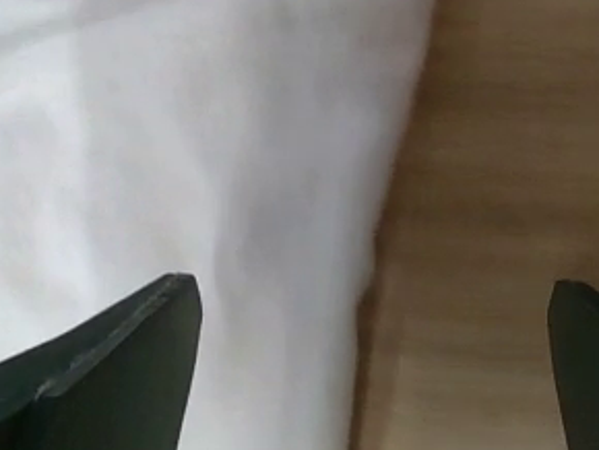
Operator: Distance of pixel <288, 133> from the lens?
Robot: 16.3 cm.
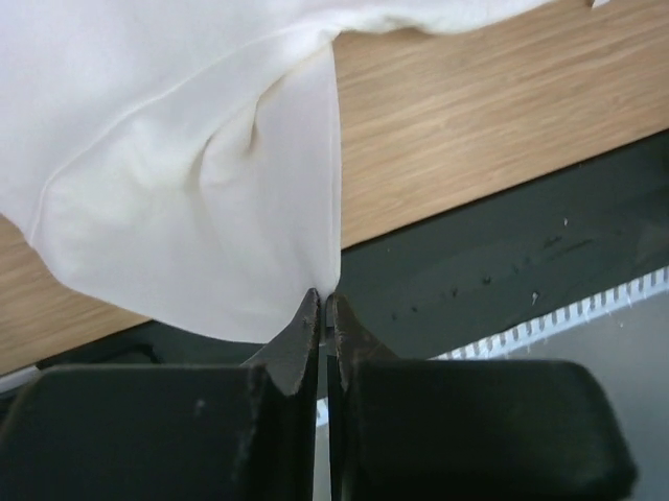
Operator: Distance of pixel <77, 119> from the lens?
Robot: 21.3 cm.
